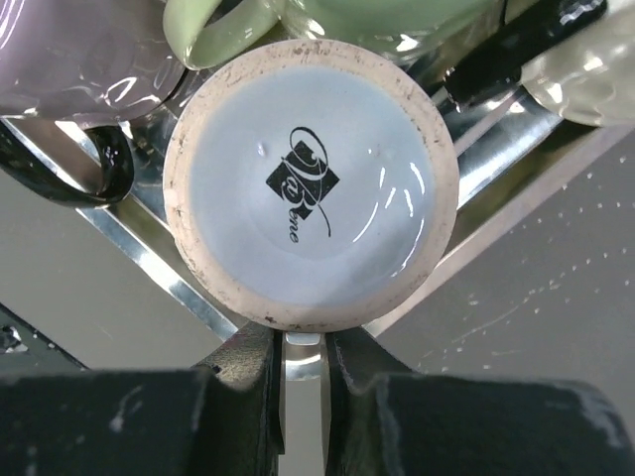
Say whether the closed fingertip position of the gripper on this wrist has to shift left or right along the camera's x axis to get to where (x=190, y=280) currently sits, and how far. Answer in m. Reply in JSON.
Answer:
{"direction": "left", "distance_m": 0.059}

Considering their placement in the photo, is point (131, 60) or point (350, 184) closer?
point (350, 184)

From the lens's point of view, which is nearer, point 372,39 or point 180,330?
point 372,39

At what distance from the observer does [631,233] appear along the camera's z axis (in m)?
0.187

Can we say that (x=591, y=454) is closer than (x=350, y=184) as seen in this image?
Yes

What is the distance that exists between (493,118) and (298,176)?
0.407ft

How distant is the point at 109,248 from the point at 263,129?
0.484ft

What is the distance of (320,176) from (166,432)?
6.8 centimetres

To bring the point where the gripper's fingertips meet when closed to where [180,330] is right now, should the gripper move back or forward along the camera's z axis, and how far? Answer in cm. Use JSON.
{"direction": "forward", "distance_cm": 6.1}

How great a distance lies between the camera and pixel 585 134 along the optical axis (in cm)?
16.8

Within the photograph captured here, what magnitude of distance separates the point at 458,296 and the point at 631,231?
8.8cm

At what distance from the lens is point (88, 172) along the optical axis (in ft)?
0.597

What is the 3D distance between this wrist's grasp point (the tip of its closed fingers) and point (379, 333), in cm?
7.2

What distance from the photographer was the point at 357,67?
0.270 ft

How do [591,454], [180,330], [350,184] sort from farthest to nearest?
[180,330]
[350,184]
[591,454]

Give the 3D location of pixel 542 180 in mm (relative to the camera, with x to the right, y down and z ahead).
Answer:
(101, -27, 173)

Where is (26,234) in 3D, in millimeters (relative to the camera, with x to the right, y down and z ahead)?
(-149, -3, 197)

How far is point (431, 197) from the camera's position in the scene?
89 mm

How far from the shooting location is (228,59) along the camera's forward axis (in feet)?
0.530

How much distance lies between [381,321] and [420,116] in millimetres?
136

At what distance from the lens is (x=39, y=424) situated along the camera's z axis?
0.031m

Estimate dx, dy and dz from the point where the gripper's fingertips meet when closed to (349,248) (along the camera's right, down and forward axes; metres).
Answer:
(0.011, -0.018, -0.056)

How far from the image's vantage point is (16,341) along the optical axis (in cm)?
21.4

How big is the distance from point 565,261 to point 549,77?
0.095 meters

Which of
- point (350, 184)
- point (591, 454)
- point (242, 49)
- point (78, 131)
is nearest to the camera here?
point (591, 454)

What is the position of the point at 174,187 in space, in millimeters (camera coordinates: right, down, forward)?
(-32, -12, 87)

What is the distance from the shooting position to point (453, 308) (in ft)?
0.660
